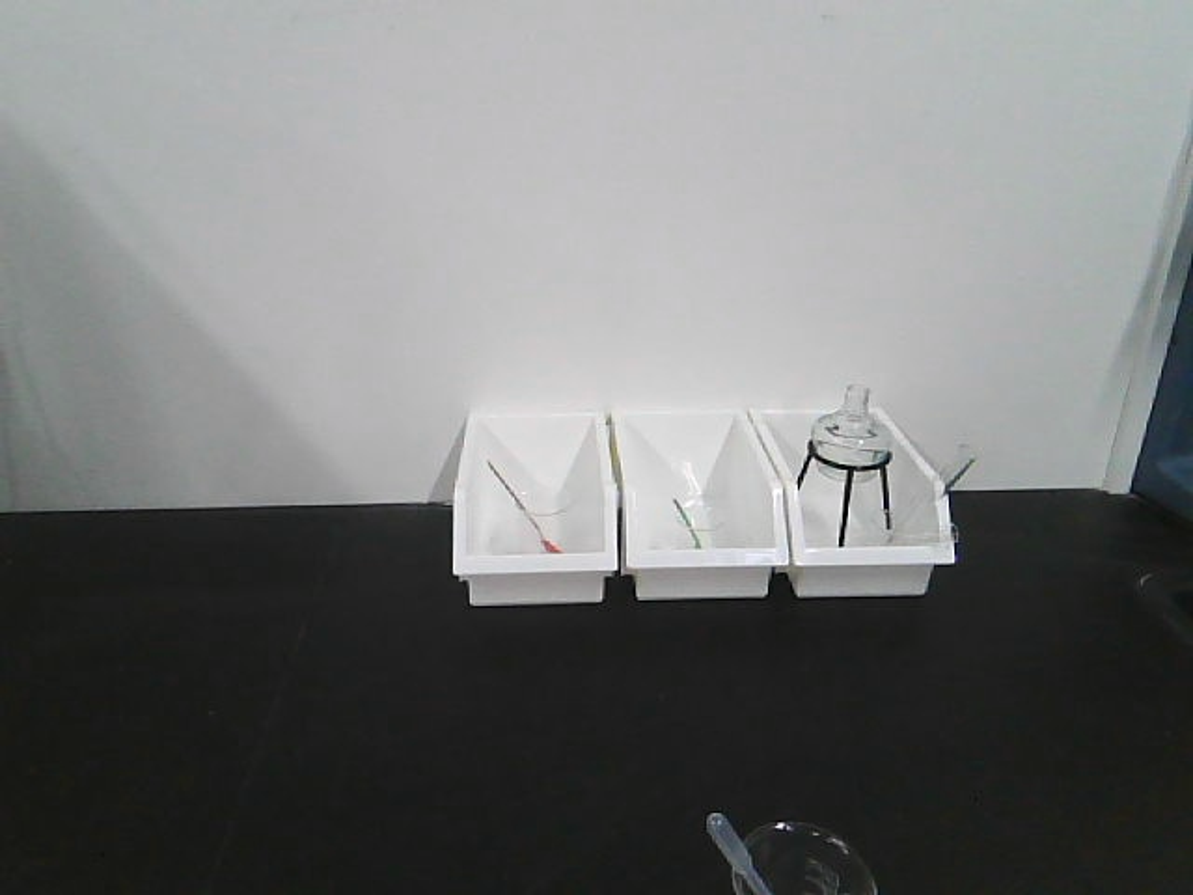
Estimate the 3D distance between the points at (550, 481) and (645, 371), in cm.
17.0
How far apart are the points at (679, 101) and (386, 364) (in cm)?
41.3
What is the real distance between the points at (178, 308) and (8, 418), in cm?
22.8
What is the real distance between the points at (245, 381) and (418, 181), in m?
0.297
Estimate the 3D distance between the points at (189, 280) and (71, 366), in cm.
16.4
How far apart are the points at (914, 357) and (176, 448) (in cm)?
84.5
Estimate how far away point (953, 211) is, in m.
0.976
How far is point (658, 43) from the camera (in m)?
0.891
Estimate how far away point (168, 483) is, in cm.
106.3
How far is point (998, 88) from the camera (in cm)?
92.2
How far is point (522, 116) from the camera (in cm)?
90.8
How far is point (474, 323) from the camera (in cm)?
99.2
